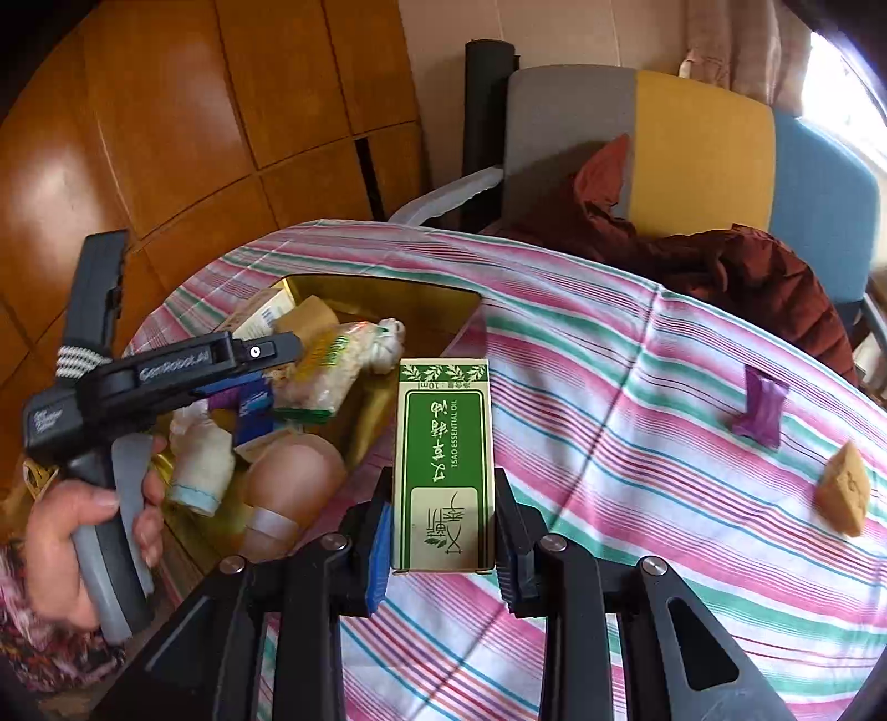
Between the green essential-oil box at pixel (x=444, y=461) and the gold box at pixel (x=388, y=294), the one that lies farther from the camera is the gold box.
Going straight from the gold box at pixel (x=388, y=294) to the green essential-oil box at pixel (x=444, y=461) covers 25cm.
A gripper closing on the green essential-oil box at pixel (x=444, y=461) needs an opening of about 3cm.
